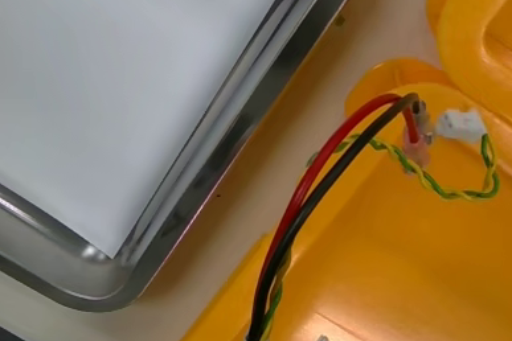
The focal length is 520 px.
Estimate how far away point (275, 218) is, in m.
0.280
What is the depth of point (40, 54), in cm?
26.2
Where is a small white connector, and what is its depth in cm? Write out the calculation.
Position in the image: (471, 126)
Opposite edges: (435, 126), (484, 126)
Apparent size = 484 − 435 = 49 px
True size ≈ 1.6 cm
Depth = focal length × true size / apparent size = 520 × 1.6 / 49 = 17.0 cm
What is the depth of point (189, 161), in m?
0.259
